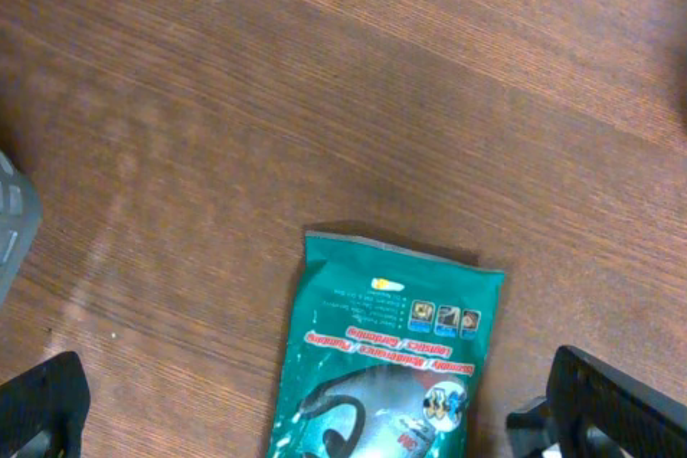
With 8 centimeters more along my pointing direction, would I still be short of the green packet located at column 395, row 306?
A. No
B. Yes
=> B.
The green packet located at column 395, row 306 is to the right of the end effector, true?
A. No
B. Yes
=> B.
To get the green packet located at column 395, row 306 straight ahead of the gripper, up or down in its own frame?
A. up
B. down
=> B.
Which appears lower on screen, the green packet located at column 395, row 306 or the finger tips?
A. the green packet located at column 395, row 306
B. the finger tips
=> B.
